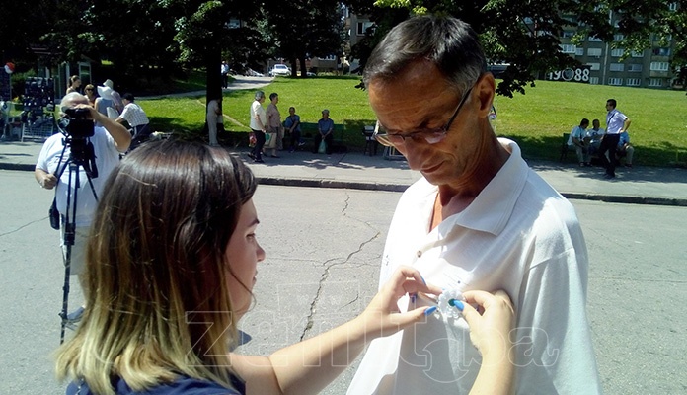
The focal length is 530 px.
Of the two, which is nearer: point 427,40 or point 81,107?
point 427,40

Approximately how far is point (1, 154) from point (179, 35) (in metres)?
5.06

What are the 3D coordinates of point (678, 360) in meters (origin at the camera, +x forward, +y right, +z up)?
(3.93, 2.49, -1.21)

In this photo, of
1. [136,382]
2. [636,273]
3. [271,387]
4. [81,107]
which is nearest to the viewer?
[136,382]

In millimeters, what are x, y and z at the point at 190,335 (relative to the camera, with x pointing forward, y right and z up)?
(1164, -337, -303)

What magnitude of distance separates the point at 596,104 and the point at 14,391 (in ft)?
106

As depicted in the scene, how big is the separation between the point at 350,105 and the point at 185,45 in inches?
482

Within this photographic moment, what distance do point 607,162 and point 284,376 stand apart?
13897mm

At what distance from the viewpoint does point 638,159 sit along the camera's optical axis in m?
15.6

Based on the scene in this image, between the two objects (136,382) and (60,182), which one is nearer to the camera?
(136,382)

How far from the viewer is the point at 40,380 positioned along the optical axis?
11.3 ft

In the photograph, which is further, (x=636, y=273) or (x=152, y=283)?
(x=636, y=273)

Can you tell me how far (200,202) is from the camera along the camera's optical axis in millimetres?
1138

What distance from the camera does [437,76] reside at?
1.32m

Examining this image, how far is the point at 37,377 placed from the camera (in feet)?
11.4

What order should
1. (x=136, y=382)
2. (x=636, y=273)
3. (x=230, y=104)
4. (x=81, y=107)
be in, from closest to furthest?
1. (x=136, y=382)
2. (x=81, y=107)
3. (x=636, y=273)
4. (x=230, y=104)

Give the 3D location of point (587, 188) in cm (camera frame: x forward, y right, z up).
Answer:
(1150, 530, 20)

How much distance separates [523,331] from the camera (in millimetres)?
1236

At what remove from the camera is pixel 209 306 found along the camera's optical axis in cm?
120

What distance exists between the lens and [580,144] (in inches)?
569

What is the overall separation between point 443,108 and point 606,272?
5.41m

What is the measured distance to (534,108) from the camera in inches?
1022

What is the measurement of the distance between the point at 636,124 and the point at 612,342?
2101cm
